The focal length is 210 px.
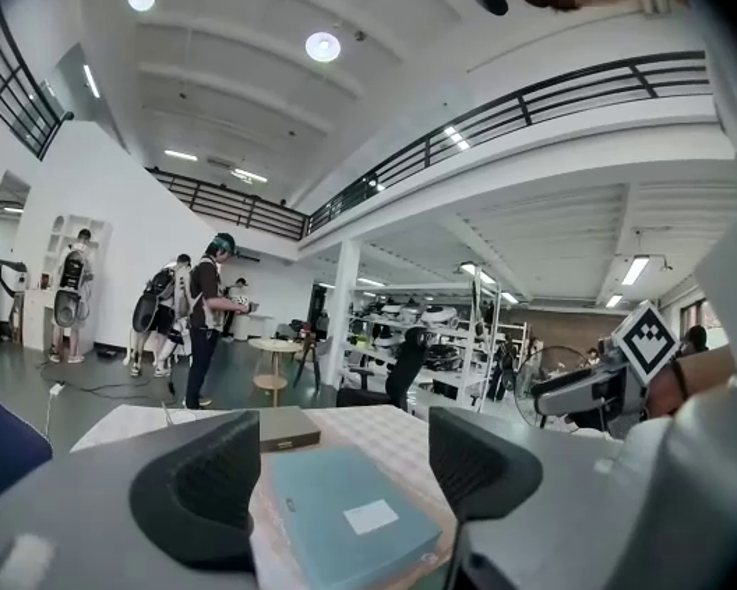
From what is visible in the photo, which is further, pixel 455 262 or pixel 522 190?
pixel 455 262

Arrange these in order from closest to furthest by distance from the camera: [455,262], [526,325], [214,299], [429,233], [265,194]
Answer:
[214,299], [429,233], [455,262], [526,325], [265,194]

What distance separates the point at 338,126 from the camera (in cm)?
499.0

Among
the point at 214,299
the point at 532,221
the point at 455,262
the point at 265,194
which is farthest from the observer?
the point at 265,194

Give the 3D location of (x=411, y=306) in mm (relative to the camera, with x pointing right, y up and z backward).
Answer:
(489, -126, -2406)

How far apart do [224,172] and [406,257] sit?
726.0cm

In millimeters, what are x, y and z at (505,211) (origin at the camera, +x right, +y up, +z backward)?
(1695, 1040, -2315)

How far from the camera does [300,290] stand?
626.9cm

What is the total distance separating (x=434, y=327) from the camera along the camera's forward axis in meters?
1.929

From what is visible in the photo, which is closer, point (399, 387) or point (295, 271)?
point (399, 387)

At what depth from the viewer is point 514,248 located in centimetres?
321.9

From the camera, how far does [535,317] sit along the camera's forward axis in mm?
5473

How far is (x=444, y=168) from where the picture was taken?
1.905 meters

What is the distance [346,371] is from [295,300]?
380.5 cm

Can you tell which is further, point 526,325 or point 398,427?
point 526,325

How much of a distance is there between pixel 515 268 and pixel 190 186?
7453mm

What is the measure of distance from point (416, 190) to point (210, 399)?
326.2cm

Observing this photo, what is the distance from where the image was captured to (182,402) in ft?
4.842

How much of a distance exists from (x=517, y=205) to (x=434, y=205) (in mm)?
1067

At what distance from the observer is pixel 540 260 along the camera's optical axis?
3378mm

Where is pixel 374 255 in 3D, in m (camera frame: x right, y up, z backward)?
(0.137, 0.831, -4.458)

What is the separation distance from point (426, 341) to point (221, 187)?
5.534 metres

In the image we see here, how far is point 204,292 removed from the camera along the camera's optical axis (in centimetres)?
141.7
